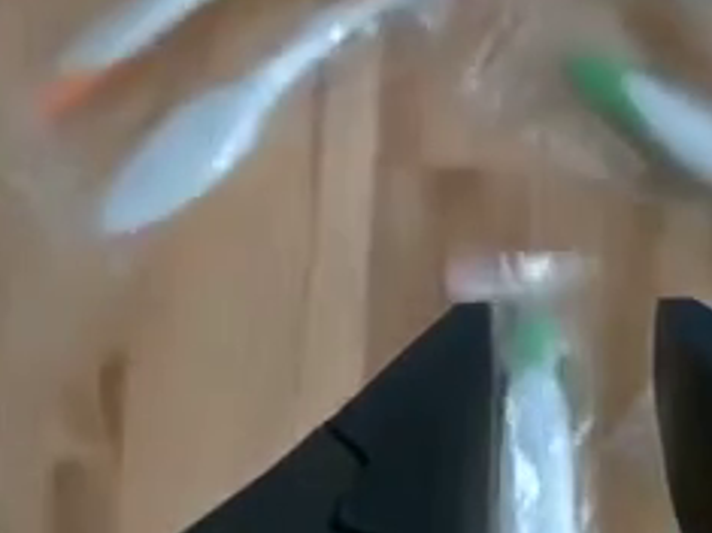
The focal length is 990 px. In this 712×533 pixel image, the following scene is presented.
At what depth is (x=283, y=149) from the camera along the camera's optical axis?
0.19 m

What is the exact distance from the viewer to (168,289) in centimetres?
19.0

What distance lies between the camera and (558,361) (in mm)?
178

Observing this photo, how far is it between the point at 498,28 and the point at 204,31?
54 millimetres

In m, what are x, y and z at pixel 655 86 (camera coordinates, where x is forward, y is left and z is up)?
(0.170, -0.054, 0.032)

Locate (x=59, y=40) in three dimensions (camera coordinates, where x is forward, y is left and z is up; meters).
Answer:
(0.189, 0.055, 0.042)

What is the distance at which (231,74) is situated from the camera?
0.18 m

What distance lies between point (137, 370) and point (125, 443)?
13 millimetres

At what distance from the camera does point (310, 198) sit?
18.6 cm

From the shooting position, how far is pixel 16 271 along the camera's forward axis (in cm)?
19.3

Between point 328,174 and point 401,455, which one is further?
point 328,174

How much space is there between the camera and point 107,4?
7.33 inches

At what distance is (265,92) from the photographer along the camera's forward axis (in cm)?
17.3

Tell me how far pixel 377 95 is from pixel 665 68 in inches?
2.11

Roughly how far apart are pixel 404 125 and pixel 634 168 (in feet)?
0.14

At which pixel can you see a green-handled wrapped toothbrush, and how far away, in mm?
[543,504], 175 mm

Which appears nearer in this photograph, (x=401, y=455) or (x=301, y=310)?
(x=401, y=455)

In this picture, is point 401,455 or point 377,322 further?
point 377,322
